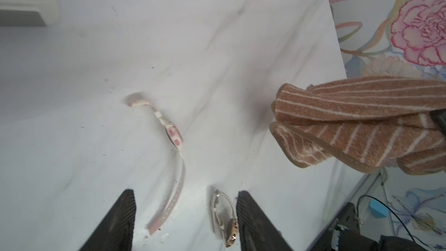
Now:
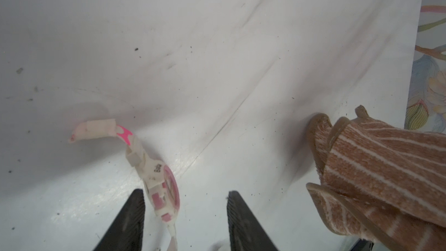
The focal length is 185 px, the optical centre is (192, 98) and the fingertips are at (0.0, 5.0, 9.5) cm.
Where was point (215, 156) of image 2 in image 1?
[202, 124]
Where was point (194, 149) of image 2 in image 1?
[189, 119]
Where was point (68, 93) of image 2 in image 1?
[123, 88]
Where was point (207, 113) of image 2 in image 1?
[193, 99]
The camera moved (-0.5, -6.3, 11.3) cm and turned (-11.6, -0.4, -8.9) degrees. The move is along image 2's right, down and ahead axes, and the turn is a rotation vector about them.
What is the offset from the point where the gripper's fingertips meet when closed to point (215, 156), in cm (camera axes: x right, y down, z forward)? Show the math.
Same point in image 1: (202, 124)
Lens distortion: small
With the camera's turn undone = (202, 124) rotated by (11.6, 0.4, 8.9) degrees = (202, 88)
Disparity in y = 88 − 156 = -68 px
Pixels from centre = 88 − 98 = -10 px
Depth = (focal length × move down − pixels from centre × move ahead) ÷ disparity = (185 × (-6.3) − (-10) × 11.3) ÷ (-68) = (-1165.5 − (-113)) ÷ (-68) = -1052.5 ÷ (-68) = 15.5 cm
Right of the camera ≈ 1.9 cm
Down from the camera ≈ 4.6 cm
Offset = (right, down, depth) − fingertips = (1.9, 4.6, 15.5) − (0.0, 5.0, 9.5) = (1.9, -0.4, 6.0) cm
Between the fingers? no
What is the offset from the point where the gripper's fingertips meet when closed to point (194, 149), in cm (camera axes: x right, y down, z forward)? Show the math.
Same point in image 1: (189, 119)
Lens distortion: small
With the camera's turn undone = (189, 119) rotated by (11.6, 0.4, 8.9) degrees = (190, 81)
Disparity in y = 81 − 149 = -68 px
Pixels from centre = 81 − 98 = -17 px
Depth = (focal length × move down − pixels from centre × move ahead) ÷ disparity = (185 × (-6.3) − (-17) × 11.3) ÷ (-68) = (-1165.5 − (-192.1)) ÷ (-68) = -973.4 ÷ (-68) = 14.3 cm
Right of the camera ≈ 0.2 cm
Down from the camera ≈ 3.7 cm
Offset = (right, down, depth) − fingertips = (0.2, 3.7, 14.3) − (0.0, 5.0, 9.5) = (0.2, -1.3, 4.8) cm
Between the fingers? no
